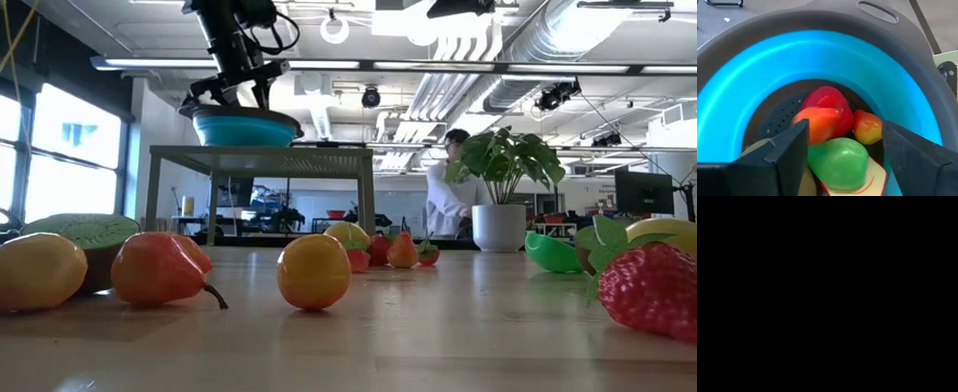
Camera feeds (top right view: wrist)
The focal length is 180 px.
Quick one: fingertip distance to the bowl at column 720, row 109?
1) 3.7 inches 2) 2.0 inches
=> 1)
